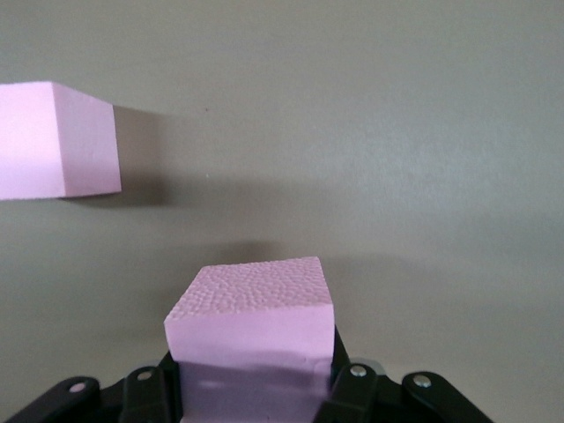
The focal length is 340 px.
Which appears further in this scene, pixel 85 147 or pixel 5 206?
pixel 5 206

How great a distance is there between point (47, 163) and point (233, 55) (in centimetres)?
13.4

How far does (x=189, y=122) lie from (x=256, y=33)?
0.250 feet

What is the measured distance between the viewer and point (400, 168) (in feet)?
0.776

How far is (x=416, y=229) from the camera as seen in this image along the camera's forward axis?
240 mm

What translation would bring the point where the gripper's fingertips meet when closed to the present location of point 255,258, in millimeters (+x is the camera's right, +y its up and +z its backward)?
(-10, 27, -82)

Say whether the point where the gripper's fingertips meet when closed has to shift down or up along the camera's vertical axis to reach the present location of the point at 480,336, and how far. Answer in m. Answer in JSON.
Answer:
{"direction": "down", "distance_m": 0.030}

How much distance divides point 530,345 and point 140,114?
32.6cm

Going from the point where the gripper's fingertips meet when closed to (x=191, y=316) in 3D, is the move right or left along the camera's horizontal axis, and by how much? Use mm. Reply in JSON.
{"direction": "left", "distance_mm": 21}

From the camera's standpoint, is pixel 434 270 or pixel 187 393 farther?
pixel 434 270

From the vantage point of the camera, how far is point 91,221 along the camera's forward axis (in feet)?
0.812

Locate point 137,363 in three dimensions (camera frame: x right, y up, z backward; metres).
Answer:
(-0.111, -0.114, -0.256)

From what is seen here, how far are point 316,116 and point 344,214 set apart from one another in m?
0.071

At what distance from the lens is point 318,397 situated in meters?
0.120

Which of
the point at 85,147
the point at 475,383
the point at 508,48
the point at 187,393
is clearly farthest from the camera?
the point at 475,383

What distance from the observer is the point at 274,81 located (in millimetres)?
234

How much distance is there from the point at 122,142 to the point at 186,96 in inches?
2.23

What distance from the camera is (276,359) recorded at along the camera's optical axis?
0.381 feet

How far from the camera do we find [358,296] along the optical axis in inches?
9.67

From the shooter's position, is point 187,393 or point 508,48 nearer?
point 187,393

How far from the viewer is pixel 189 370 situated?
118mm

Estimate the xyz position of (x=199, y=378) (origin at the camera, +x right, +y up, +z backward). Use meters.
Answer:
(-0.029, -0.058, -0.118)

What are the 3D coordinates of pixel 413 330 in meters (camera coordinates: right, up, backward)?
(0.094, -0.085, -0.247)

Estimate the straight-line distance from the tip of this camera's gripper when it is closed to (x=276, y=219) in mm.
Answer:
96

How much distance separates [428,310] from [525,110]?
0.153 metres

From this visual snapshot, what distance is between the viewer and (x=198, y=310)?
120 mm

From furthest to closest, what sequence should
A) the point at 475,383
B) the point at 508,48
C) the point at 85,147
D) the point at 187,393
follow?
the point at 475,383
the point at 508,48
the point at 85,147
the point at 187,393
